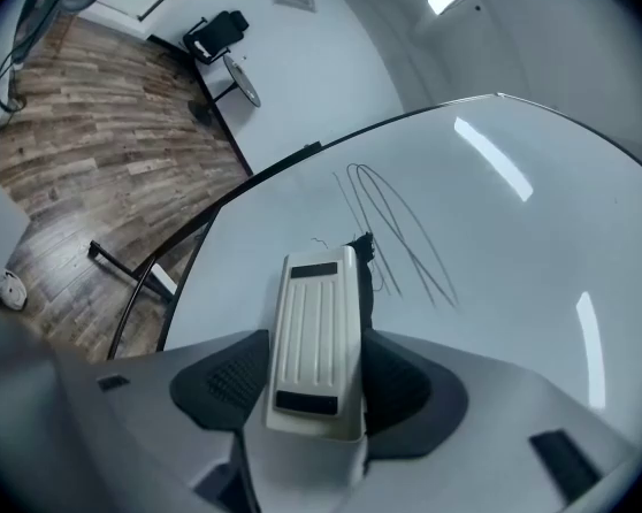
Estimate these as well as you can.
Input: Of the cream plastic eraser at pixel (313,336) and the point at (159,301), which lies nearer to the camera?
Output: cream plastic eraser at pixel (313,336)
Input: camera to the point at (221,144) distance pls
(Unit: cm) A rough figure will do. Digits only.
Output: 183
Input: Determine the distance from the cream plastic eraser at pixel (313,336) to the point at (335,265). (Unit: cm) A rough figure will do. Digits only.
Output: 4
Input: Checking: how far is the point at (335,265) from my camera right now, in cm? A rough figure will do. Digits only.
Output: 10
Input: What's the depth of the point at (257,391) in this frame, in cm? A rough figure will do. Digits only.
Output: 7
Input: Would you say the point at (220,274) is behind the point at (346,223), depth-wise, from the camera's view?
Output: Yes
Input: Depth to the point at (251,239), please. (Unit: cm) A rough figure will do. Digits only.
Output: 25
